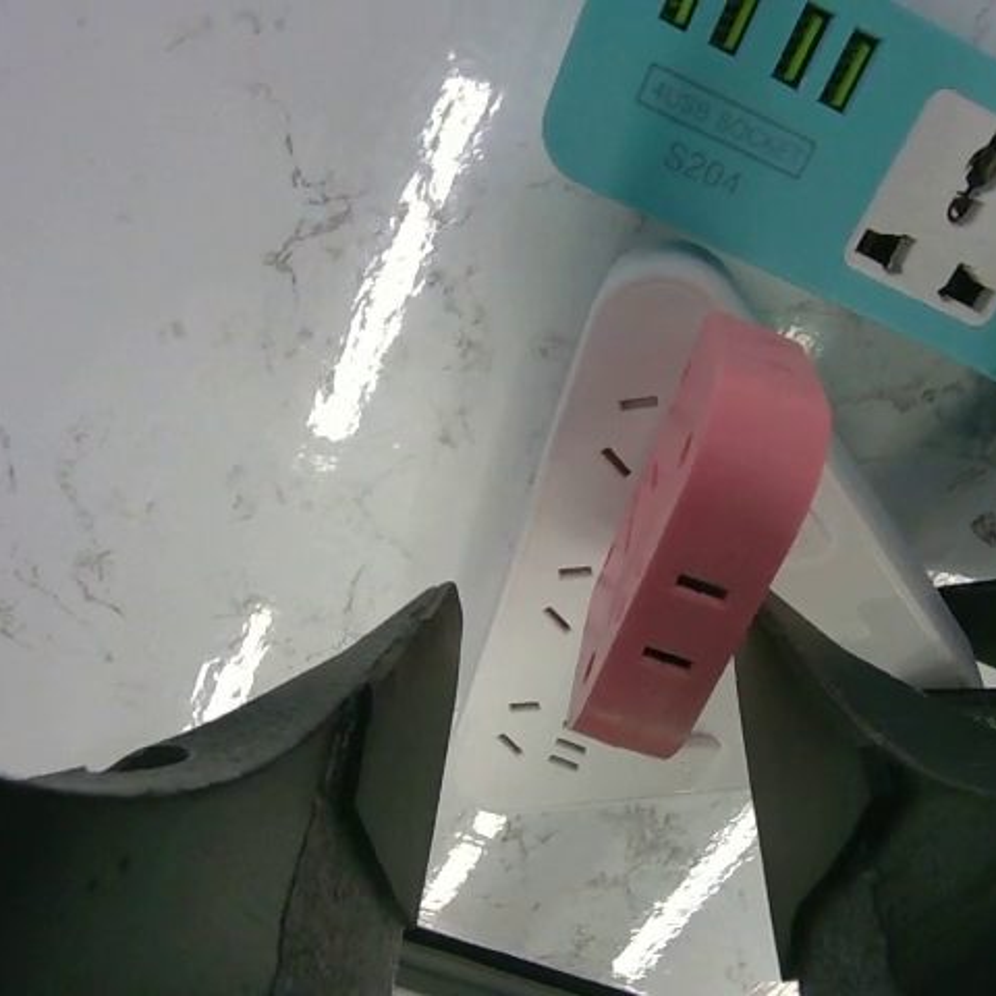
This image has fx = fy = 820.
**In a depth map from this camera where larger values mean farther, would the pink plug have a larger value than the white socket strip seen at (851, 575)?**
no

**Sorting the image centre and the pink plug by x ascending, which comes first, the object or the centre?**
the centre

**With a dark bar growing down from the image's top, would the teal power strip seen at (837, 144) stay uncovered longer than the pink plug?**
no

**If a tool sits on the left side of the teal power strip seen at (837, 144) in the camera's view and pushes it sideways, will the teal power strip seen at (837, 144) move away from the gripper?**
yes

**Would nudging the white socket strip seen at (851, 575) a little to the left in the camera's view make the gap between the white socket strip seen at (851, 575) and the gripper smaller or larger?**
smaller

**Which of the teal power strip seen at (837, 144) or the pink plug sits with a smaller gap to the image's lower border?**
the pink plug

